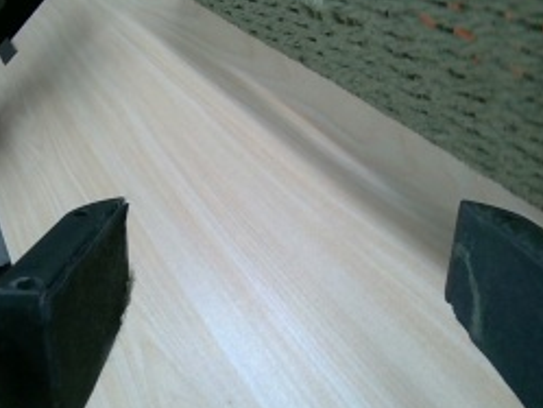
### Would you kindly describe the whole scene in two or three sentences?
The camera looks closely at a light surface with a wood-grain pattern and a soft shine. A dark gripper finger is at each side of the view. A coarse greenish material with a few orange flecks fills the upper right corner.

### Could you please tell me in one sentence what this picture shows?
It shows a close-up of a pale wood-grain surface between two dark gripper fingers, with a rough green textured material at the upper right.

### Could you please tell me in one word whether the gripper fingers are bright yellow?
Dark.

### I need the depth offset of the surface at column 20, row 153 relative to the surface at column 437, row 278, please. Answer in centimeters. No need to be exact. Say it as you would aloud.
Twenty-two centimetres.

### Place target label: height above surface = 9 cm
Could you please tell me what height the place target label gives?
9 cm

